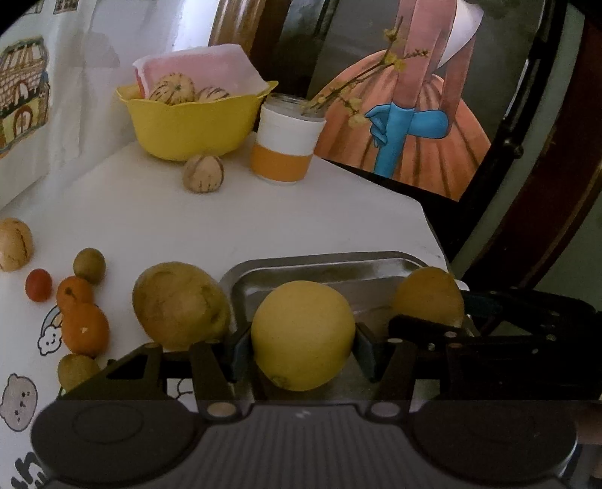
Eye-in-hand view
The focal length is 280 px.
Kindly provide the distance between the surface at (190, 306) and the surface at (289, 243). -> about 15 centimetres
Could you estimate how far the surface at (228, 357) is from the camera? -> about 10 centimetres
Estimate the true distance between the surface at (220, 311) and the surface at (285, 304). -> about 4 centimetres
Checking: how far is the surface at (289, 243) from my camera right now? -> about 27 centimetres
